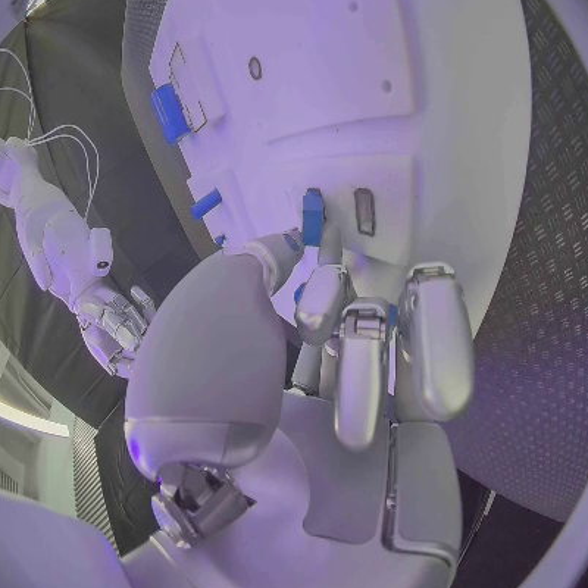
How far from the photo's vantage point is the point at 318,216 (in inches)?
4.50

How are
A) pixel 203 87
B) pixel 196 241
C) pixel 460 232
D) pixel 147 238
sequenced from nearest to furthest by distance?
pixel 460 232 → pixel 203 87 → pixel 196 241 → pixel 147 238

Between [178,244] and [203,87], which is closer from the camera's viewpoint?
[203,87]

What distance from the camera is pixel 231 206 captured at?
0.701ft

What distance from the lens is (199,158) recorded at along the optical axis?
224mm

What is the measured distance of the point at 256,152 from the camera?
146 millimetres

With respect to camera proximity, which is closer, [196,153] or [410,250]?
[410,250]

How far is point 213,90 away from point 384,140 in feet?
0.470

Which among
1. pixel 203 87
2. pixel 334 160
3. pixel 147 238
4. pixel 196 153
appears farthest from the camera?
pixel 147 238

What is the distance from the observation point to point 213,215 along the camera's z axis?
0.271 meters

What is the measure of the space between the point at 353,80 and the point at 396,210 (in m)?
0.053

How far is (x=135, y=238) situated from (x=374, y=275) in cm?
116.0

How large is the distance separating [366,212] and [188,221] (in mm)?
527

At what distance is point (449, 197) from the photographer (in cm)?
7.2

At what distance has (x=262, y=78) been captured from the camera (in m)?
0.093

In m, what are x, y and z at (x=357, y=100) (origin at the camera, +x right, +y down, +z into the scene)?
(0.029, -0.068, 0.070)

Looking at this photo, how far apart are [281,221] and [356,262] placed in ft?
0.243

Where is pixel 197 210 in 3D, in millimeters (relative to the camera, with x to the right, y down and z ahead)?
(-107, -74, 199)

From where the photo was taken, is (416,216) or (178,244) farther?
(178,244)

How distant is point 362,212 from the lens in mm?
105

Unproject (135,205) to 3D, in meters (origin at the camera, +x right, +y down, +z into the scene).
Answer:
(-0.801, -0.355, 0.779)

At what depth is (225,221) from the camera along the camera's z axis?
252mm

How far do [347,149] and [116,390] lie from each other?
1.504 m
